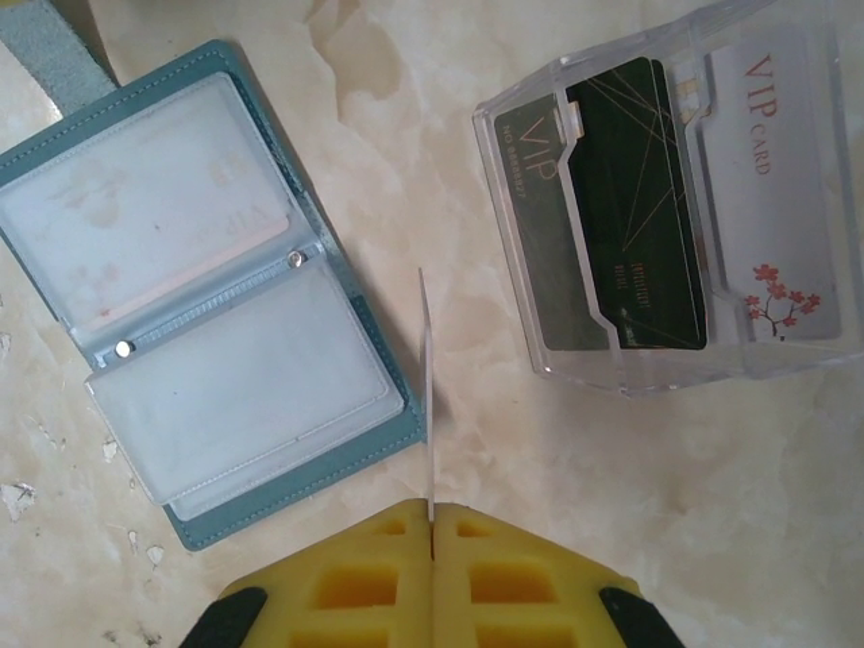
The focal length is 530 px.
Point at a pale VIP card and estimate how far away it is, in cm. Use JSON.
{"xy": [776, 176], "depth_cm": 15.0}
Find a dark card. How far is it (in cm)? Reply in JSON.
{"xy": [641, 203], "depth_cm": 15.9}
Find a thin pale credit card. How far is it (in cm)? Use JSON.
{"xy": [428, 392], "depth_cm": 20.8}
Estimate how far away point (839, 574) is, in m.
0.235
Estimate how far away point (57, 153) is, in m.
0.180
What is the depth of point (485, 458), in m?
0.216
